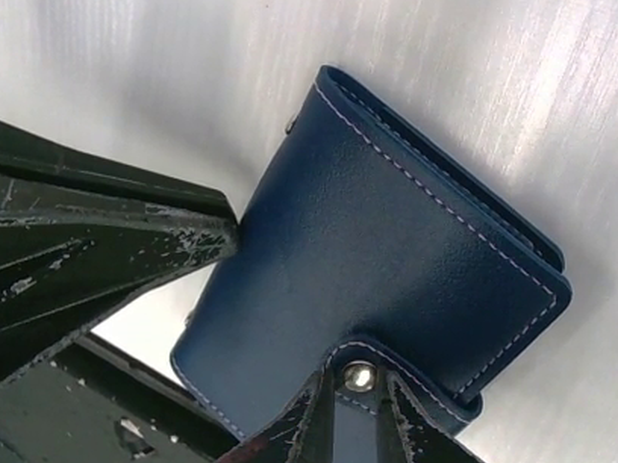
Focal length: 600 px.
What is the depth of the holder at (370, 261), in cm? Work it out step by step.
Actual size ≈ 7.8 cm
Edges: (244, 215), (480, 409)
Size in pixels = √((480 - 244)² + (409 - 215)²) = 306 px
Depth = focal length · actual size / size in pixels = 600 · 7.8 / 306 = 15.3 cm
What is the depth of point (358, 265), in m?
0.142
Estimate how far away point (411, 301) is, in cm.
13.9
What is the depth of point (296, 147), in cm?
14.1
